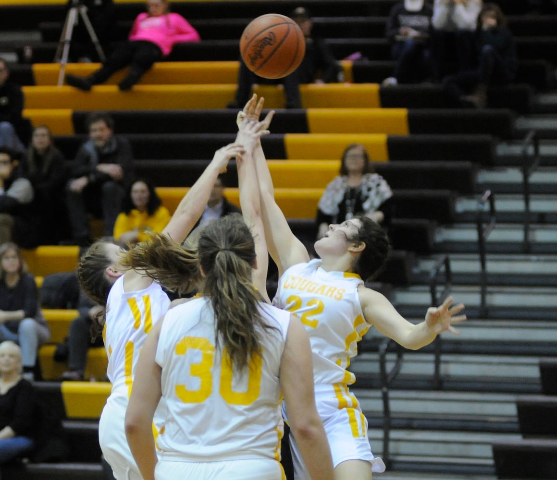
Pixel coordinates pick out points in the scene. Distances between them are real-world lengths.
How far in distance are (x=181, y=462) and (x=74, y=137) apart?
39.3ft

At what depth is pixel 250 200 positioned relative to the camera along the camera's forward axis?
760 centimetres

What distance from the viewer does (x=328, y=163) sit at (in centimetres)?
1553

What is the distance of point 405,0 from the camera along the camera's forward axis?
54.7 ft

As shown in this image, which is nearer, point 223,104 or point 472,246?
point 472,246

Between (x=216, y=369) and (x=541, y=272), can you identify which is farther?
(x=541, y=272)

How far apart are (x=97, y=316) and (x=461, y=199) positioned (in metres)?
8.05

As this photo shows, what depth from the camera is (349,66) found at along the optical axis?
57.3 feet

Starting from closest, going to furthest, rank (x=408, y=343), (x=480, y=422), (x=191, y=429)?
(x=191, y=429)
(x=408, y=343)
(x=480, y=422)

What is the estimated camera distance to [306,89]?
1696 centimetres

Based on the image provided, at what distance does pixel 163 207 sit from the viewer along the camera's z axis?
48.5 feet

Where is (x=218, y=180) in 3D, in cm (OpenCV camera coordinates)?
(-44, -44, 1379)

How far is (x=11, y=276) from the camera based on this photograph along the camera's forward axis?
14086 millimetres

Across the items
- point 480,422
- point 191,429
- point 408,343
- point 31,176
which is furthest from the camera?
point 31,176

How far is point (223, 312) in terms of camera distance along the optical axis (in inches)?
212

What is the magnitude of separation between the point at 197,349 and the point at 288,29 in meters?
4.68

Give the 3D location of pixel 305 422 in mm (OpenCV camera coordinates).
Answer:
(78, 528, 5417)

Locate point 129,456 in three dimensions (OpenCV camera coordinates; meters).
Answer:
(-0.55, 0.80, 6.88)

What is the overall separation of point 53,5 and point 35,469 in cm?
947

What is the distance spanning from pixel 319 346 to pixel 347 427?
0.34m

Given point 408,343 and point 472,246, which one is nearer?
point 408,343

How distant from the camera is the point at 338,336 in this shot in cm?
715

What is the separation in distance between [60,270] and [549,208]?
4.11 metres
